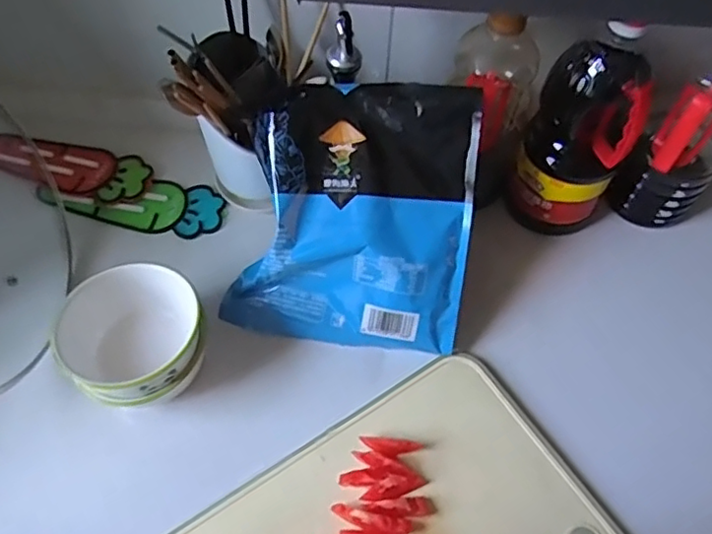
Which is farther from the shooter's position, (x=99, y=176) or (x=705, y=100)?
(x=99, y=176)

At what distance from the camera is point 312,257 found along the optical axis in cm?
59.8

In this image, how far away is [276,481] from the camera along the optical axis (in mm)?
578

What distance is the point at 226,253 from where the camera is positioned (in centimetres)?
71.1

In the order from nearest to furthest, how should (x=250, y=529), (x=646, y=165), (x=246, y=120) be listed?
(x=250, y=529) < (x=246, y=120) < (x=646, y=165)

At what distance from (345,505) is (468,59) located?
1.441 feet

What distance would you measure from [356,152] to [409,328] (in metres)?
0.184

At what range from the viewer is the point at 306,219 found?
58.9cm

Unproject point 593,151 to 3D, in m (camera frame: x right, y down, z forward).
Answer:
(0.248, -0.121, 0.640)

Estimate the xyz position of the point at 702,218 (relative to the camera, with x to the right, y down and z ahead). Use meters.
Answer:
(0.482, -0.068, 0.851)

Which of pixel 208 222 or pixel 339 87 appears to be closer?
pixel 339 87

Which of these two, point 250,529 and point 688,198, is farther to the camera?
point 688,198

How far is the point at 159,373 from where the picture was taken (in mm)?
545

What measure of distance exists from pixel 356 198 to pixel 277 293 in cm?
13.7

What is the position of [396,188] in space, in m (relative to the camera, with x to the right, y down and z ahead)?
(0.039, -0.076, 0.594)

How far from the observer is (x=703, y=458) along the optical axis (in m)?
0.822

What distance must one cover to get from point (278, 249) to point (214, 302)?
0.420 feet

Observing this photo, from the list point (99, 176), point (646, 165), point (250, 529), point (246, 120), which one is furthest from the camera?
point (99, 176)

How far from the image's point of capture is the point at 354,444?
0.586 meters

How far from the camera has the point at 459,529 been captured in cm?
56.3

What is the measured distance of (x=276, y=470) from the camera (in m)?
0.589

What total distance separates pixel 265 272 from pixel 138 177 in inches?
9.80

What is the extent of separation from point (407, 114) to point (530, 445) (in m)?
0.338
